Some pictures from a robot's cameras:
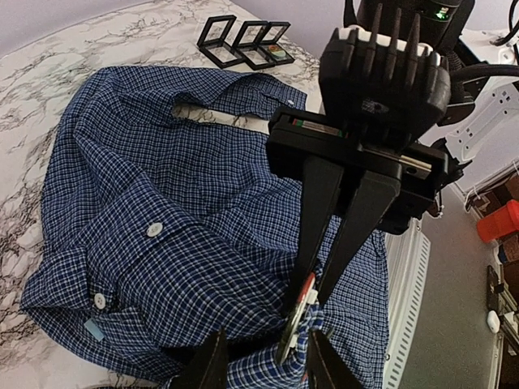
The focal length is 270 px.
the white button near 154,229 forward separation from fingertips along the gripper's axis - 9 cm
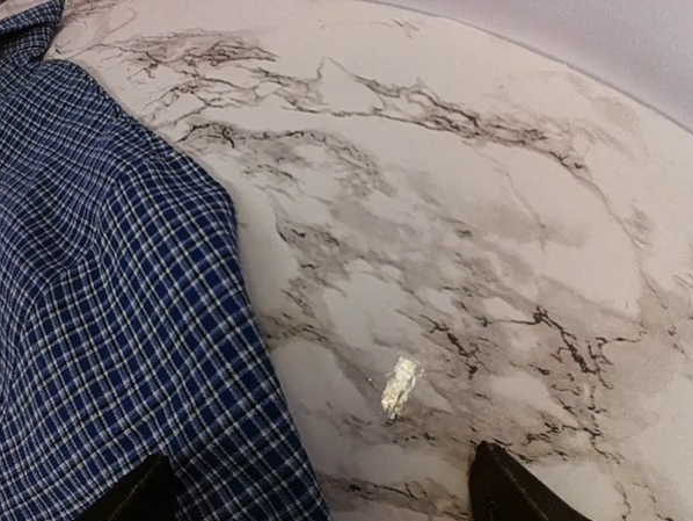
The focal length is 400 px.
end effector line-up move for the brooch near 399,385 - right: 2 cm / up: 1 cm
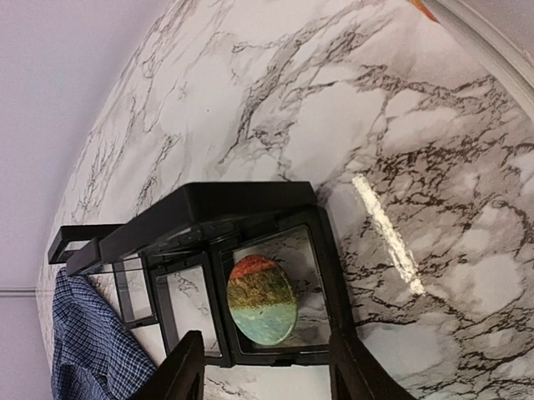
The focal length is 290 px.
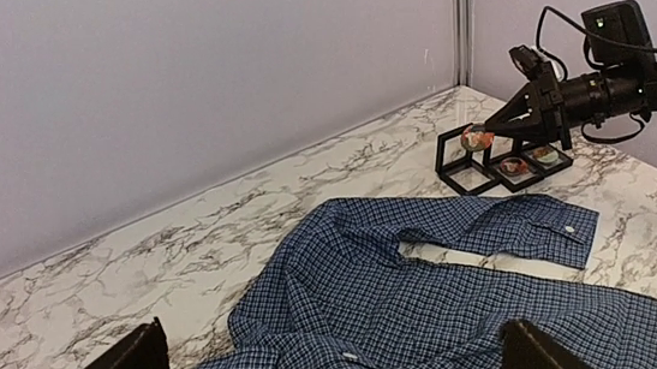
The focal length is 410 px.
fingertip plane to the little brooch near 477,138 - 36 cm
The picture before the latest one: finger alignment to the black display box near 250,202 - left: 0 cm / up: 5 cm
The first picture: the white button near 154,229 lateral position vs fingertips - left: 8 cm
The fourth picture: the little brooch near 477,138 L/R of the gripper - right
